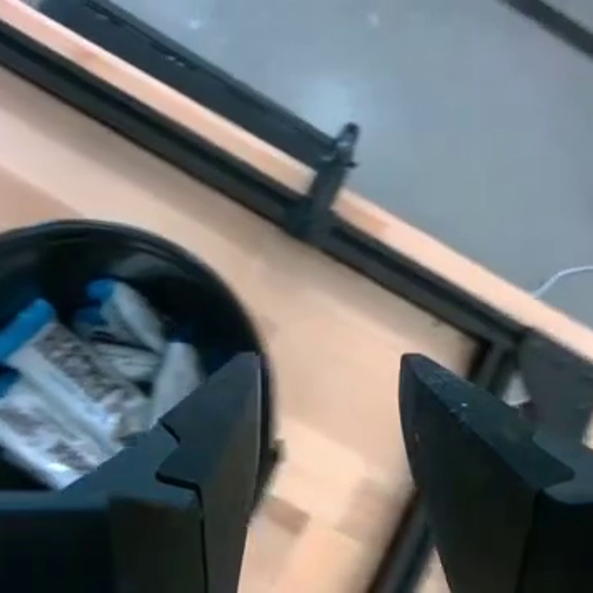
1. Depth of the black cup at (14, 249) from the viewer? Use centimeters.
21.2 centimeters
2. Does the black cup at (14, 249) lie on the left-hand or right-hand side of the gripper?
left
